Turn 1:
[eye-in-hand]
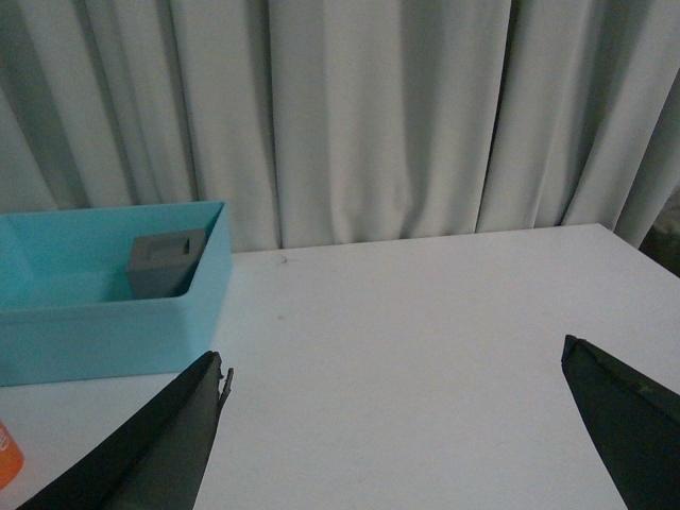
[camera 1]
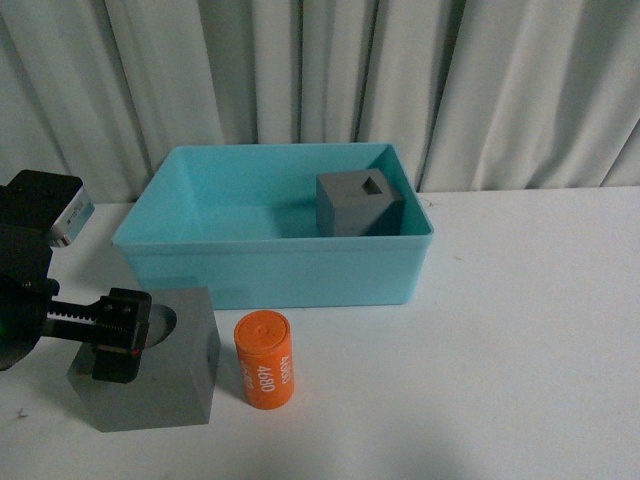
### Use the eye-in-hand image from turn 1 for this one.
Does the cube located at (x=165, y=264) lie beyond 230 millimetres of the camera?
yes

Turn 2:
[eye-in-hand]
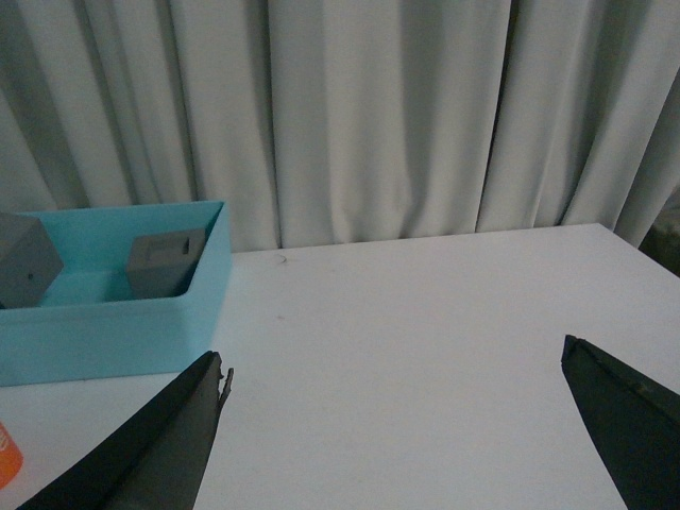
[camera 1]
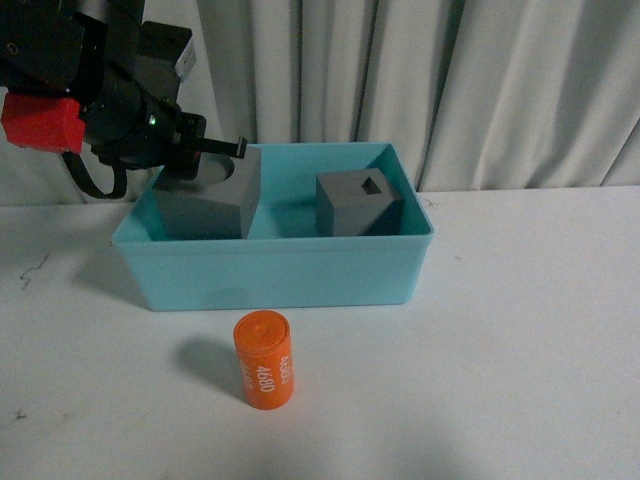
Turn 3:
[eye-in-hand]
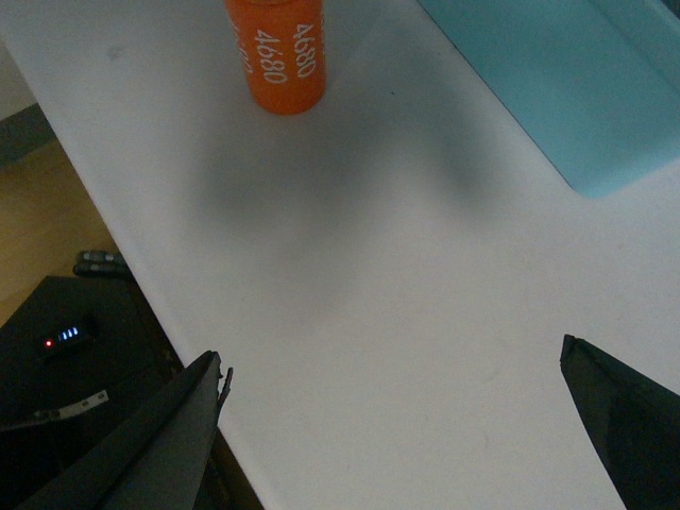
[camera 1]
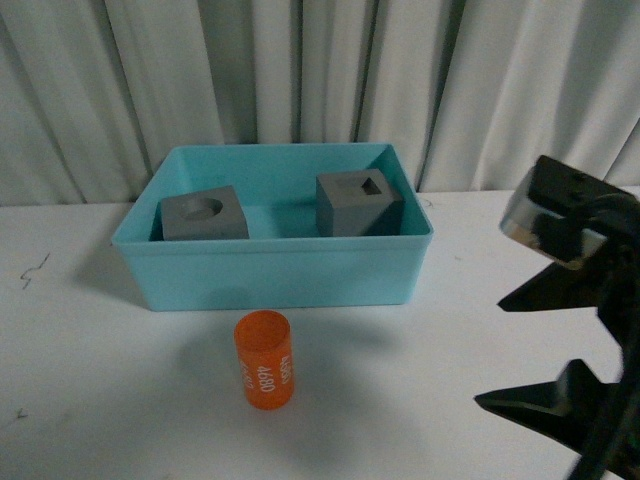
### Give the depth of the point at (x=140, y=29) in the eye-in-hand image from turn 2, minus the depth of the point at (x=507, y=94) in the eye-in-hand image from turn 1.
-90 millimetres

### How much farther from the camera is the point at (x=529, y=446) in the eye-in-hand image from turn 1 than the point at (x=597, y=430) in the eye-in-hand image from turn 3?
287 millimetres

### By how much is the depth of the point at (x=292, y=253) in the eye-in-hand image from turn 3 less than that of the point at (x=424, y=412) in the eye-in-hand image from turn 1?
180 millimetres

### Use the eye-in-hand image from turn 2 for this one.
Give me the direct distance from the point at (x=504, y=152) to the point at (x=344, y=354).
380 millimetres

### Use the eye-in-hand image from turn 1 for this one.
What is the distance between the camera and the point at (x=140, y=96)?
523 millimetres

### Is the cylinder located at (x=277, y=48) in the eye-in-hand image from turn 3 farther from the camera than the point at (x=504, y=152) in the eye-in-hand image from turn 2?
no

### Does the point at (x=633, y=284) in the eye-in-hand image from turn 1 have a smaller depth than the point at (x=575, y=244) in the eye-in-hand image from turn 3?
no

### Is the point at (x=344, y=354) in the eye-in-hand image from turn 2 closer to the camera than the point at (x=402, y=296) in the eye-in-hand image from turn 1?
yes

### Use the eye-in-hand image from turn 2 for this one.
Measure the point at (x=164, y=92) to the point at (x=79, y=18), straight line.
114 millimetres

